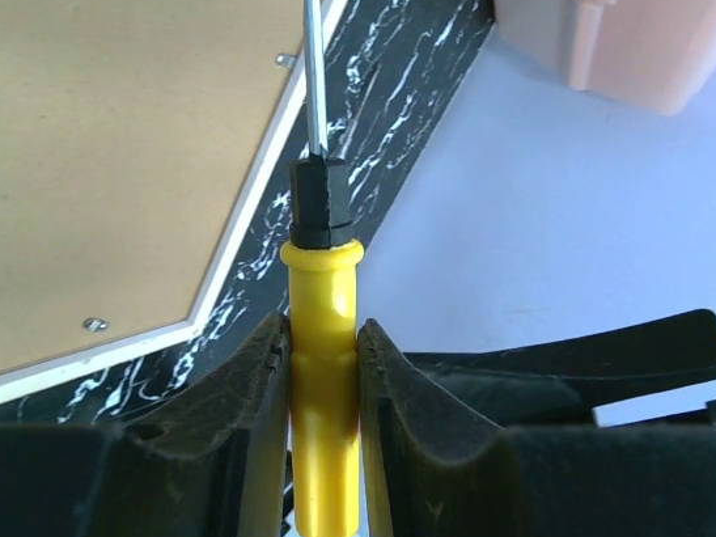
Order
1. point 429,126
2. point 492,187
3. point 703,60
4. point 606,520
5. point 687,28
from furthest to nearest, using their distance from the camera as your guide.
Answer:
1. point 492,187
2. point 429,126
3. point 703,60
4. point 687,28
5. point 606,520

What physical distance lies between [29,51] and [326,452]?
0.663 ft

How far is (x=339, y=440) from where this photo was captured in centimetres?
13.1

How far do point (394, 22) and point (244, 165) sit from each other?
0.186 metres

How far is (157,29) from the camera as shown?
26.5 cm

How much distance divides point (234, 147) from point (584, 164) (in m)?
0.464

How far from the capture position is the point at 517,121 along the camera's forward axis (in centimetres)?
69.8

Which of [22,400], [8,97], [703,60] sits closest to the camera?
[8,97]

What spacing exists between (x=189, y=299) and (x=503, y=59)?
1.611 ft

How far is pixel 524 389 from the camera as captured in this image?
0.196 meters

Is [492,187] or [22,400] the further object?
[492,187]

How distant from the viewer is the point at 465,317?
0.755m

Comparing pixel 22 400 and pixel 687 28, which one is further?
pixel 687 28

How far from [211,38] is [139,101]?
0.174 feet

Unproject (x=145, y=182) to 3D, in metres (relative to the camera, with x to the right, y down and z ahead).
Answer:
(-0.122, -0.049, 0.319)

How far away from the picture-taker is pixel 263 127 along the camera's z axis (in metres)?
0.380

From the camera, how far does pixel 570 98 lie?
67.1 cm

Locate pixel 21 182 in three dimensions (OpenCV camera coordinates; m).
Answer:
(-0.155, -0.040, 0.252)

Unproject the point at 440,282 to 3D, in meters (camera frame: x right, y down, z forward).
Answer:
(0.109, 0.018, 0.763)

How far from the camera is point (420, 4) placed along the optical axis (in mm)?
478

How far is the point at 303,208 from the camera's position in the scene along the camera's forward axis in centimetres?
12.3

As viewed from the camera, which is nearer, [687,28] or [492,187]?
[687,28]

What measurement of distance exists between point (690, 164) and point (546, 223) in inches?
6.38
